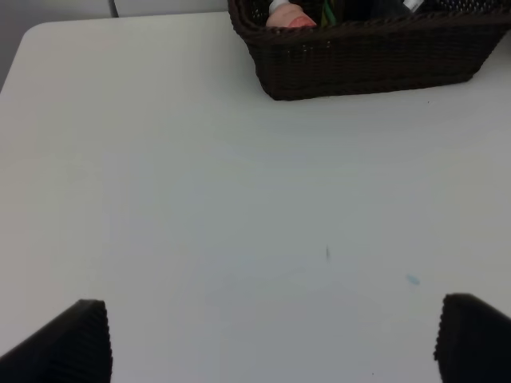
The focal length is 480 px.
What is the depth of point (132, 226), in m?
0.42
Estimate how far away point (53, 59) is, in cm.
56.9
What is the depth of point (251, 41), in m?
0.43
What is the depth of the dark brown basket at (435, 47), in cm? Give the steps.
Real size ≈ 23.7 cm
Edges: (249, 49), (492, 49)
Size in pixels = 492 - 249 = 243 px
Depth = focal length × real size / size in pixels = 480 × 23.7 / 243 = 46.8 cm
